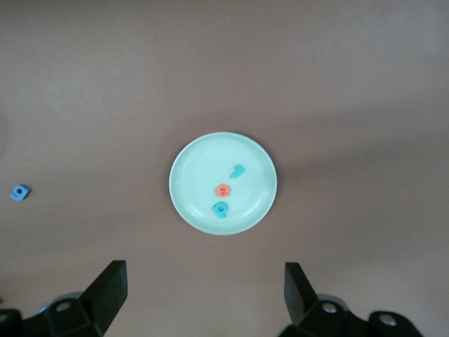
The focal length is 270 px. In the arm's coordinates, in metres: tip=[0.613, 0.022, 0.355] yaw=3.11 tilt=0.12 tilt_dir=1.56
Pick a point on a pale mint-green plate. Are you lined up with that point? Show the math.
Pale mint-green plate: at (219, 158)
Going straight down, the gripper lands at: (217, 157)
Offset right in the image ≈ 0.003 m
Offset up in the image ≈ -0.002 m
Image right, in the arm's axes = (cos(yaw), sin(yaw)) = (cos(3.11), sin(3.11)) = (-1.000, 0.032)
Image up, in the arm's axes = (-sin(yaw), cos(yaw)) = (-0.032, -1.000)
Move = offset right * image right + offset up * image up = 0.003 * (-1.000, 0.032) + (-0.002) * (-0.032, -1.000) = (-0.003, 0.002) m
Goal = tip + move = (0.613, 0.022) + (-0.003, 0.002) = (0.610, 0.024) m
Distance to move = sqrt((-0.003)^2 + 0.002^2) = 0.004 m
Lined up (within 0.02 m)? 0.004 < 0.02, so yes
